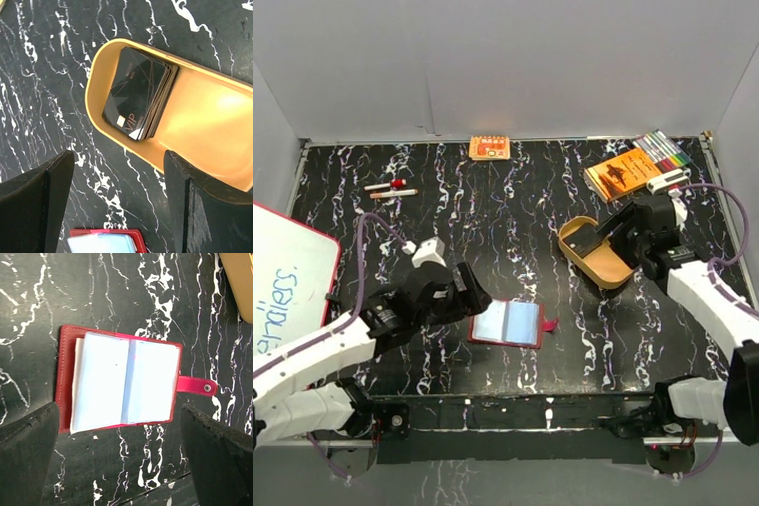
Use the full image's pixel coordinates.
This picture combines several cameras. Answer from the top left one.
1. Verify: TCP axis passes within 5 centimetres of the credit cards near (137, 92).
Yes
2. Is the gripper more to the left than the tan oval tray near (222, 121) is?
Yes
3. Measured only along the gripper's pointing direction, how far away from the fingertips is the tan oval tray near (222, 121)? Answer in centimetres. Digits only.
6.0
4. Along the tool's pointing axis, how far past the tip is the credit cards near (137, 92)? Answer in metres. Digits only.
0.095
